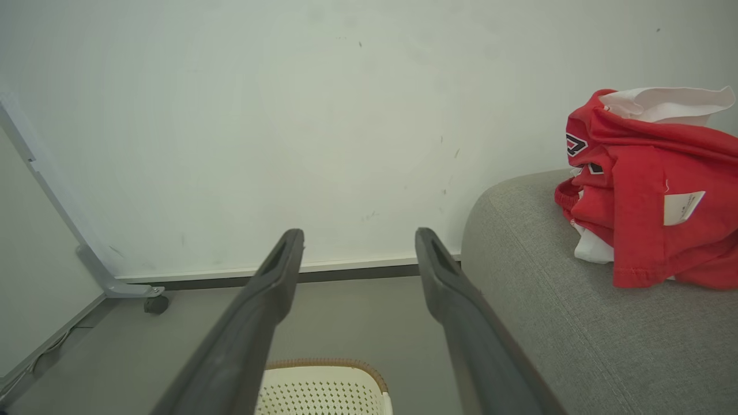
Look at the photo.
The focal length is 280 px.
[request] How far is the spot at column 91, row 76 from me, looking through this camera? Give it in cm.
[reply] 58.6 centimetres
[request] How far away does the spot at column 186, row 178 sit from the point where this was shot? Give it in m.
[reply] 0.698 metres
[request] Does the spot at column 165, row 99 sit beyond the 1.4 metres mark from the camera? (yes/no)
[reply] No
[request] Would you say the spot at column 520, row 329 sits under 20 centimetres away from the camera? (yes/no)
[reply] No
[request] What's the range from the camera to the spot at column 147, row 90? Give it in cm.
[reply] 59.7 centimetres
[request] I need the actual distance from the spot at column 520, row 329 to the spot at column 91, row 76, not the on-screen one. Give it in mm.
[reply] 972 millimetres
